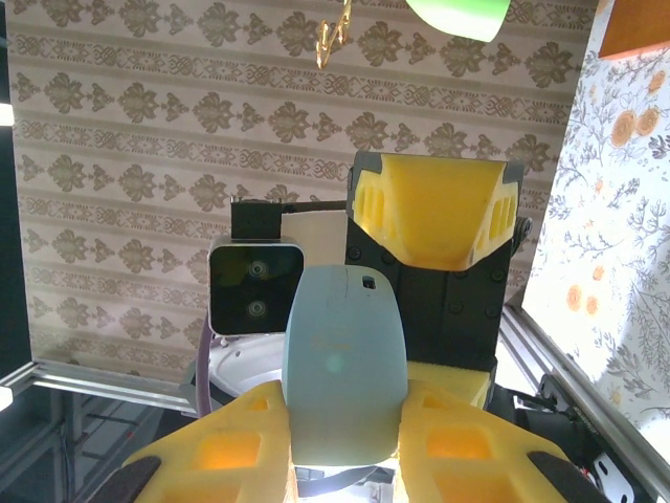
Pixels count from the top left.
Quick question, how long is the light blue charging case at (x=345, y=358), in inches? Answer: 1.8 in
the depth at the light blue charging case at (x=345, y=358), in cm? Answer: 8.2 cm
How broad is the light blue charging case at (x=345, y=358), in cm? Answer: 2.6 cm
